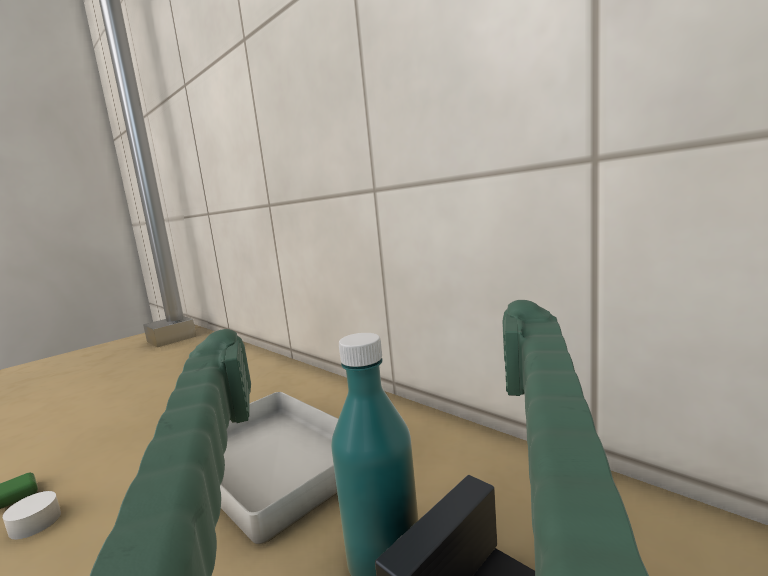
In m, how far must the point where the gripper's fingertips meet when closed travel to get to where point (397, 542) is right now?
0.134

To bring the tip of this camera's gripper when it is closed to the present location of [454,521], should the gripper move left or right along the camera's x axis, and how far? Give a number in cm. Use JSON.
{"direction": "right", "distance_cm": 5.2}

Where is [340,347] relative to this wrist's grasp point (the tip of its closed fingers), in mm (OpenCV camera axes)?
(-28, 10, 73)

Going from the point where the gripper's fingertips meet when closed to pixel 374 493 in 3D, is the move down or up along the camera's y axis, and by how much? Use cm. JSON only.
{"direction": "down", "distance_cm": 11.8}

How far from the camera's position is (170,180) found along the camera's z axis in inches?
45.20

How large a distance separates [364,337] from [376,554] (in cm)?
16.6

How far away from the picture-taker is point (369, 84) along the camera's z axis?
1.830 ft

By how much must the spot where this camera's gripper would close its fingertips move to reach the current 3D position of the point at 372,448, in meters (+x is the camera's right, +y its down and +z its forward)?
(-0.003, 0.083, 0.067)

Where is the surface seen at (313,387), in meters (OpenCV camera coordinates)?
(-0.123, 0.174, 0.713)

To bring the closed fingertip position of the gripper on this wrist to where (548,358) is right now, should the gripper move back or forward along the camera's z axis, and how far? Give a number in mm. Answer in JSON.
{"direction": "back", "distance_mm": 74}

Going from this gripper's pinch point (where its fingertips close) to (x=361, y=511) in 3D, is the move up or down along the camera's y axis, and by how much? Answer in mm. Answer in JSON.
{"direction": "down", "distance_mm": 134}

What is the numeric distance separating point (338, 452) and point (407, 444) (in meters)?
0.053

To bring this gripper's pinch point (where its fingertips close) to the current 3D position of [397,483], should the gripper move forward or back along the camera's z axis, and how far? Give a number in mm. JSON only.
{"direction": "forward", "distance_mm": 75}

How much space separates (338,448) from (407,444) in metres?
0.053

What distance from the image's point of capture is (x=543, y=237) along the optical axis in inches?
17.01

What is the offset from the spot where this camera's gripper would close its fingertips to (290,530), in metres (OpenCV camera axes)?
(-0.085, 0.200, 0.163)

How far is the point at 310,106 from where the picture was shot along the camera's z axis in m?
0.655

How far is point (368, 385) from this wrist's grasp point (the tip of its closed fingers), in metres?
0.084

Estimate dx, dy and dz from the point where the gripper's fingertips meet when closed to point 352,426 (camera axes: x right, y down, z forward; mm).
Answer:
(-19, 69, 73)

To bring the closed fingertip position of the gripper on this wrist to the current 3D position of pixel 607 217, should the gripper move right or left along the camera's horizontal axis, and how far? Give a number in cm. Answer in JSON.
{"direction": "right", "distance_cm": 21.6}
